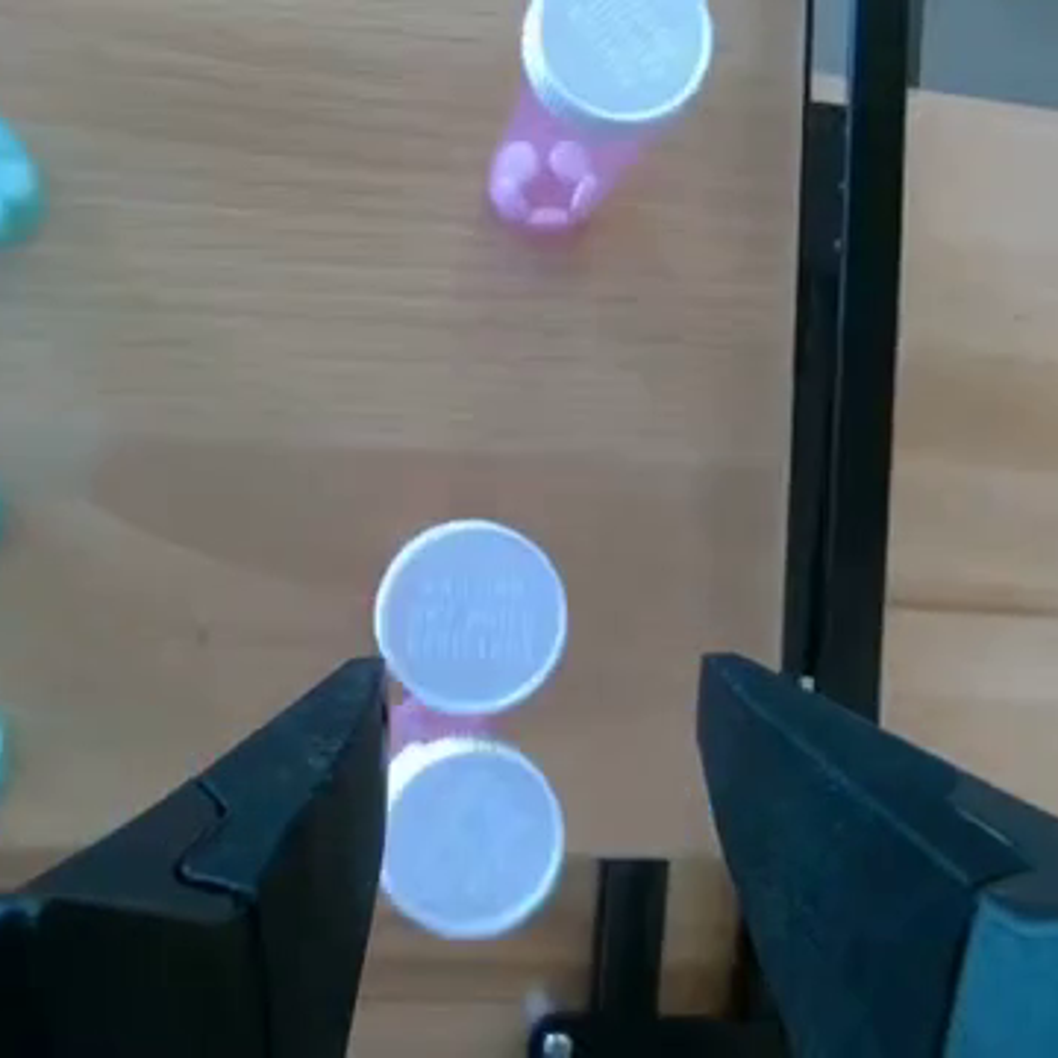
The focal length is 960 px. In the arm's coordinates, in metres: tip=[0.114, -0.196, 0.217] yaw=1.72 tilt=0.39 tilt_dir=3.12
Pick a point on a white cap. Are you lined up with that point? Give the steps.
White cap: at (471, 598)
Going straight down, the gripper lands at: (532, 668)
Error right in the picture ≈ -0.009 m
Error up in the picture ≈ 0.009 m
Picture right, in the arm's axes = (cos(yaw), sin(yaw)) = (cos(1.72), sin(1.72)) = (-0.149, 0.989)
Picture up, in the arm's axes = (-sin(yaw), cos(yaw)) = (-0.989, -0.149)
Move = error right × picture right + error up × picture up = -0.009 × (-0.149, 0.989) + 0.009 × (-0.989, -0.149) = (-0.008, -0.010) m
Goal = tip + move = (0.114, -0.196) + (-0.008, -0.010) = (0.106, -0.206) m
Distance to move = √((-0.008)² + (-0.010)²) = 0.013 m
Lined up (within 0.02 m)? 0.013 < 0.02, so yes
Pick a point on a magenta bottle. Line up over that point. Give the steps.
Magenta bottle: at (615, 54)
Going straight down, the gripper lands at: (532, 668)
Error right in the picture ≈ 0.011 m
Error up in the picture ≈ 0.086 m
Picture right, in the arm's axes = (cos(yaw), sin(yaw)) = (cos(1.72), sin(1.72)) = (-0.149, 0.989)
Picture up, in the arm's axes = (-sin(yaw), cos(yaw)) = (-0.989, -0.149)
Move = error right × picture right + error up × picture up = 0.011 × (-0.149, 0.989) + 0.086 × (-0.989, -0.149) = (-0.087, -0.002) m
Goal = tip + move = (0.114, -0.196) + (-0.087, -0.002) = (0.027, -0.198) m
Distance to move = √((-0.087)² + (-0.002)²) = 0.087 m
Already lined up (within 0.02 m)? 0.087 ≥ 0.02, so no
